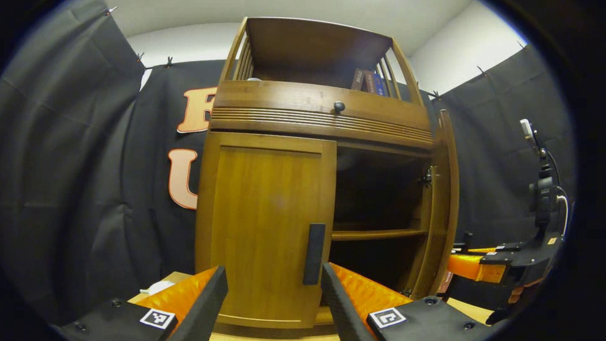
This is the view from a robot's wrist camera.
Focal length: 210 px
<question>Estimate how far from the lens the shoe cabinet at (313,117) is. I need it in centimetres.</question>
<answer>43.5</answer>
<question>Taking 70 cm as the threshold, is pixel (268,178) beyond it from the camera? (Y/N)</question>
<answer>N</answer>
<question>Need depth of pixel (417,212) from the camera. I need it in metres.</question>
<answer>0.503</answer>
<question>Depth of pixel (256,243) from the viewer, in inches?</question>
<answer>14.8</answer>
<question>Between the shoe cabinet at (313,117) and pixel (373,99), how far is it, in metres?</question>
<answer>0.182</answer>
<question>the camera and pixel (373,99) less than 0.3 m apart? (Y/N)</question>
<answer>N</answer>
